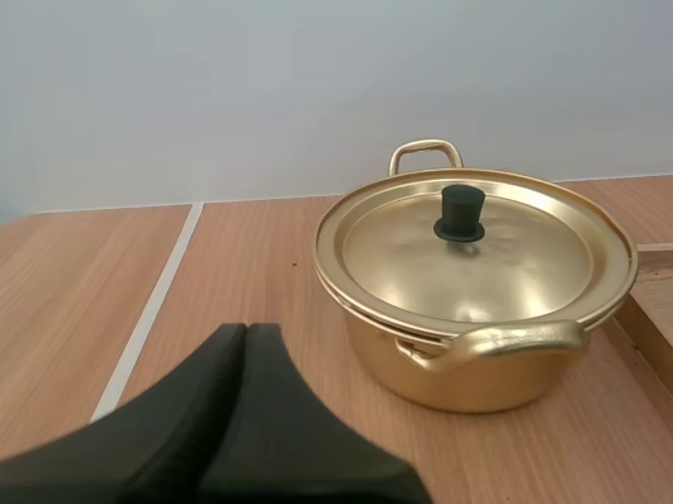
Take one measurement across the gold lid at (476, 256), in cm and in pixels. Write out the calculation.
Physical span ≈ 16.6 cm
Edge pixels: (337, 203), (613, 309)
Span in the image = √((613 - 337)² + (309 - 203)²) = 296 px
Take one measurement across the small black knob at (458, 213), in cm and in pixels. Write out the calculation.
Physical span ≈ 3.1 cm
Edge pixels: (458, 241), (460, 185)
Span in the image = √((460 - 458)² + (241 - 185)²) = 56 px
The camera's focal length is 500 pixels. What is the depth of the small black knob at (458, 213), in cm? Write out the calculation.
Depth = focal length × physical span / span in the image = 500 × 3.1 / 56 = 27.7 cm
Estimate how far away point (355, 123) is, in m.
0.46
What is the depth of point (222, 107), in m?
0.46
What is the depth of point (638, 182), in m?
0.46
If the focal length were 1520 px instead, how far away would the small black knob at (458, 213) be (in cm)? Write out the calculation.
Depth = focal length × physical span / span in the image = 1520 × 3.1 / 56 = 84.1 cm
